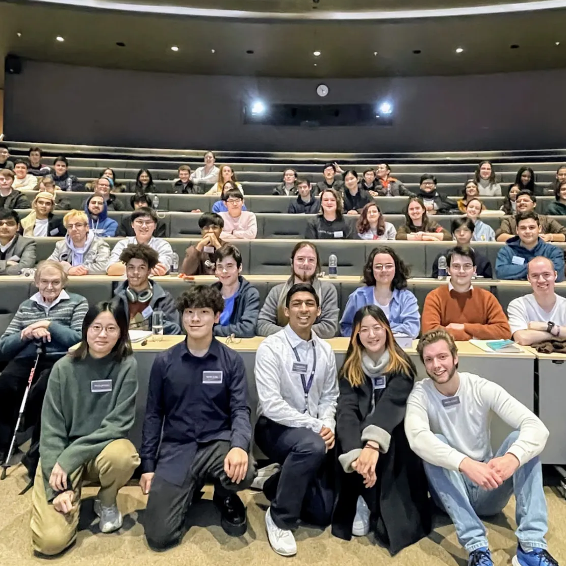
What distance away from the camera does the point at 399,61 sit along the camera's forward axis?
8.26 meters

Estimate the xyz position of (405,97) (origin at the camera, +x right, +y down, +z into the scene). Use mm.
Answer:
(2527, -3835, 9215)

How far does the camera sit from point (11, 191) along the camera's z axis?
465cm

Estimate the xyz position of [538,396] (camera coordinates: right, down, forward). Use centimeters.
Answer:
(108, 48, 189)

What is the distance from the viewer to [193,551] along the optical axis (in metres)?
1.58

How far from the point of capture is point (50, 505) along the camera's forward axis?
63.3 inches

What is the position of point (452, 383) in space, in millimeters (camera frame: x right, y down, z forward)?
(610, 359, 1620)

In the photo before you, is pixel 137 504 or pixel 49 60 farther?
pixel 49 60

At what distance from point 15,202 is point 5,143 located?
4.68 meters

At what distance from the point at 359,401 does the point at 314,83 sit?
901cm

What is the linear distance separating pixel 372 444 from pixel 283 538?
1.45 ft

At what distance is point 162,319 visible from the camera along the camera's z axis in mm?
2352

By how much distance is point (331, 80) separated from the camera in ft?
31.0

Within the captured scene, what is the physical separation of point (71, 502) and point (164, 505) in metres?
0.31

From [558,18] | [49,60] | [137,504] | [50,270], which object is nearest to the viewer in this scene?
[137,504]

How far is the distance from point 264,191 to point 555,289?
179 inches

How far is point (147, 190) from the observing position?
5626 mm

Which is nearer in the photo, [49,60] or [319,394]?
[319,394]

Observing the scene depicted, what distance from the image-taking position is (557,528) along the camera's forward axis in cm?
163

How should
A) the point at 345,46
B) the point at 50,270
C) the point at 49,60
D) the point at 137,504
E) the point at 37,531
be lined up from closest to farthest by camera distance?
the point at 37,531 < the point at 137,504 < the point at 50,270 < the point at 345,46 < the point at 49,60

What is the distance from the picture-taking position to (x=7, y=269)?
9.88ft

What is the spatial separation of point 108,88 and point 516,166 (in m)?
7.90

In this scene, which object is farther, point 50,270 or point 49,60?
point 49,60
